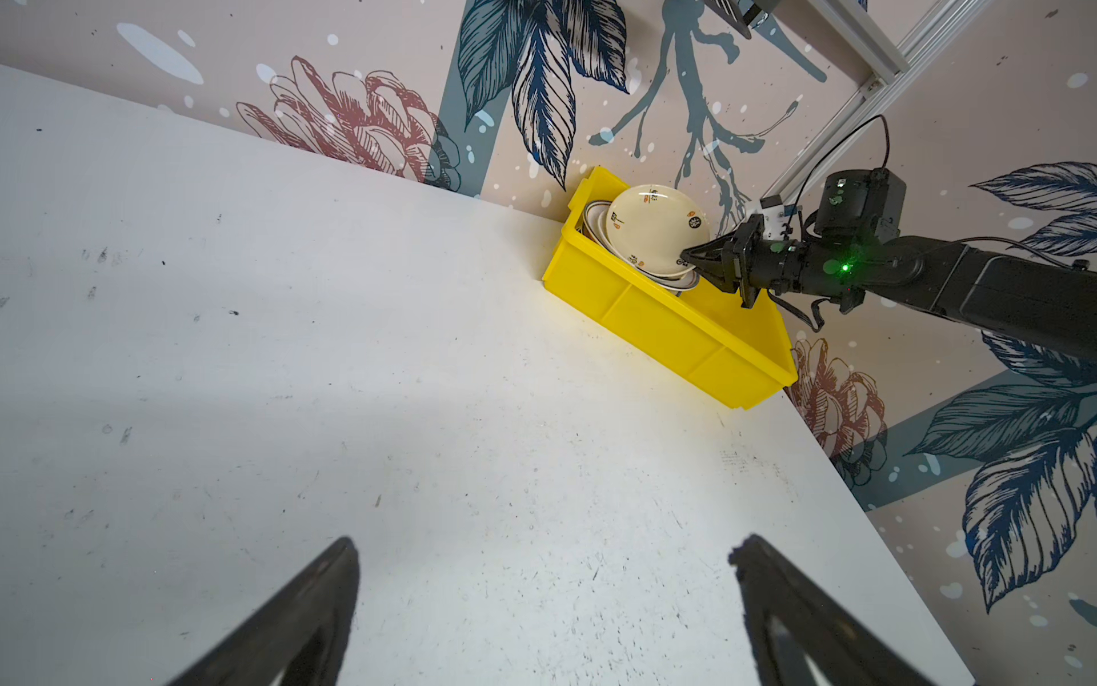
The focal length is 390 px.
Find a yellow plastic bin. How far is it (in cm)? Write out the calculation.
Position in the image: (721, 344)
Opposite edges: (566, 222), (793, 381)
Size in pixels = √((793 - 566)² + (381 - 222)²) = 277 px
Physical size ≈ 35.4 cm
Depth = focal length · physical size / size in pixels = 390 · 35.4 / 277 = 49.8 cm
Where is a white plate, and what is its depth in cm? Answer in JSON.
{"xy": [657, 222], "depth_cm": 59.5}
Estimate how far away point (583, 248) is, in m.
0.471
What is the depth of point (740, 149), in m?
0.694
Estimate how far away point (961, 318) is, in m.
0.324
